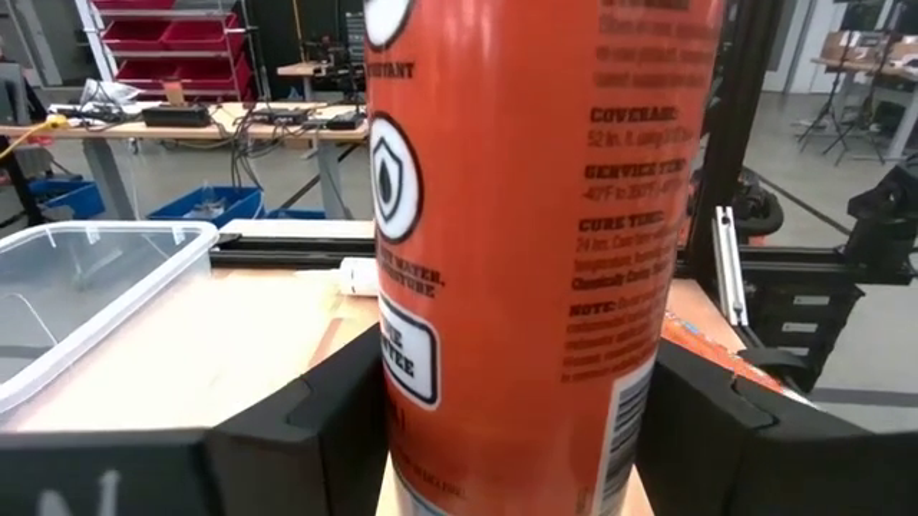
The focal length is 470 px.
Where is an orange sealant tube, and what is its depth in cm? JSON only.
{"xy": [537, 93], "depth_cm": 5.4}
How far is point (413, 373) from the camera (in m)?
0.073
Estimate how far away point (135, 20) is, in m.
4.057
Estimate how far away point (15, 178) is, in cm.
225.7
